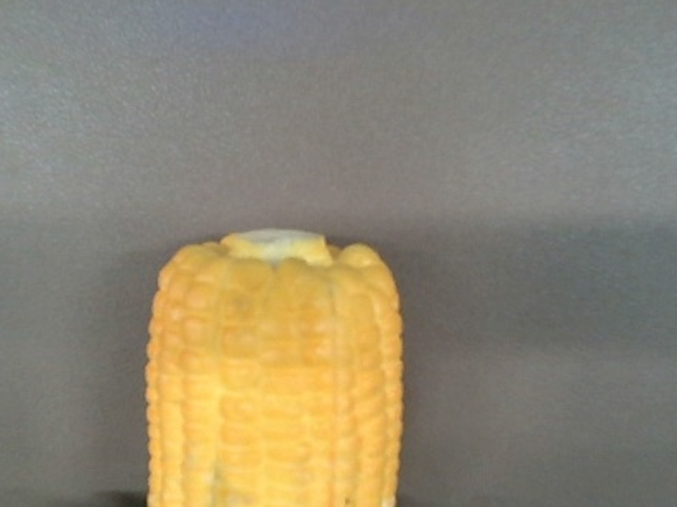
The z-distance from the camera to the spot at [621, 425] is 6.2 in.
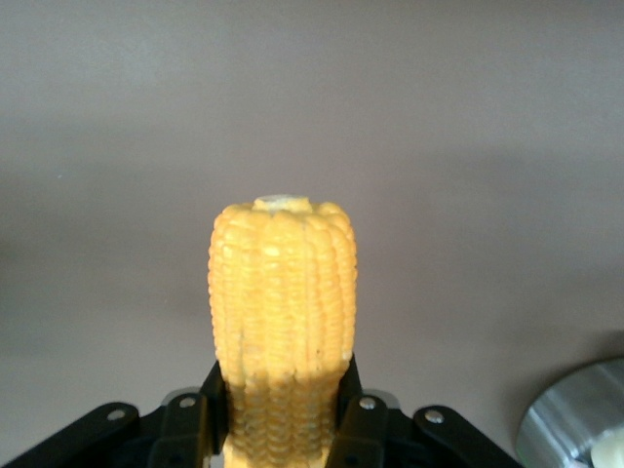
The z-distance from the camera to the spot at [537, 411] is 17.0 in.
